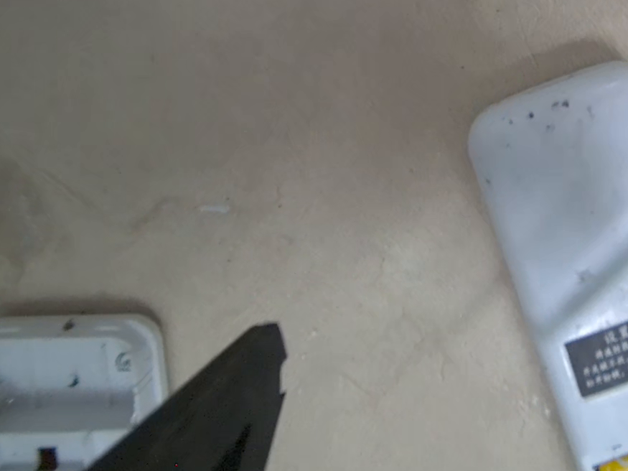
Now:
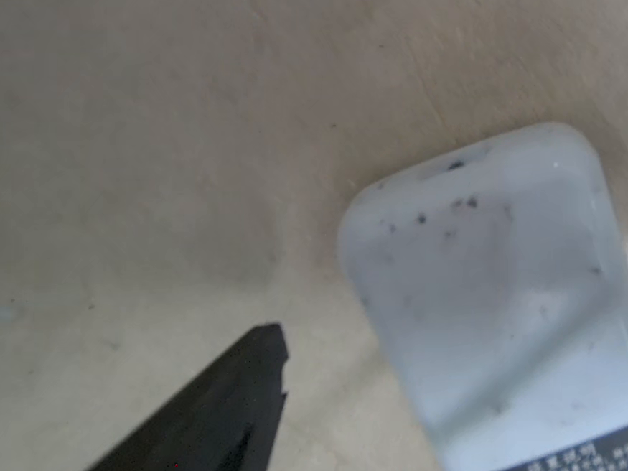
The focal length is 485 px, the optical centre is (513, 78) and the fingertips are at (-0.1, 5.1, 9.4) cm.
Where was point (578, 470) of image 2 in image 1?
out of view
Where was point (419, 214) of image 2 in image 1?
[529, 112]
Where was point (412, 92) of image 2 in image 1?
[517, 43]
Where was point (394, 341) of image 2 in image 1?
[505, 216]
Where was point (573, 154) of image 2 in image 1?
out of view
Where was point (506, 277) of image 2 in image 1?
[588, 163]
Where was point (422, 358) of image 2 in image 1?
[526, 231]
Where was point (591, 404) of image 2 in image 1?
out of view
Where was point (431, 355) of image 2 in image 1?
[533, 228]
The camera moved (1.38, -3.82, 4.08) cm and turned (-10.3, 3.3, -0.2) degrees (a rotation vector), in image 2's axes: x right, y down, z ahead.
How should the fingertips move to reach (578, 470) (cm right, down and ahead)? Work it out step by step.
Match in image 1: out of view, so can't triangulate
Depth ≈ 11.0 cm
Right of the camera ≈ 1.5 cm
Down from the camera ≈ 8.3 cm
From the fingertips = (right, down, depth) - fingertips = (1.5, 8.3, 11.0) - (-0.1, 5.1, 9.4) = (1.6, 3.2, 1.6) cm
Between the fingers? no
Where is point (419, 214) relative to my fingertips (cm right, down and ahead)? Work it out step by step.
Match in image 1: (529, 112)
Lens distortion: small
Corrected for the turn = (529, 112) rotated by (10.3, -3.3, 0.2) degrees = (501, 25)
Disparity in y = 25 - 214 = -189 px
Pixels from centre = 25 - 78 = -53 px
Depth = (focal length · move down - pixels from centre · move ahead) / disparity = (485 · (-3.82) - (-53) · 4.08) / (-189) = (-1852.7 - (-216.24)) / (-189) = -1636.46 / (-189) = 8.7 cm
Right of the camera = (x - centre x) · depth / focal length = (419 - 513) · 8.7 / 485 = -1.7 cm
Down from the camera = (y - centre y) · depth / focal length = (214 - 78) · 8.7 / 485 = 2.4 cm
From the fingertips = (right, down, depth) - fingertips = (-1.7, 2.4, 8.7) - (-0.1, 5.1, 9.4) = (-1.6, -2.7, -0.7) cm
Between the fingers? no
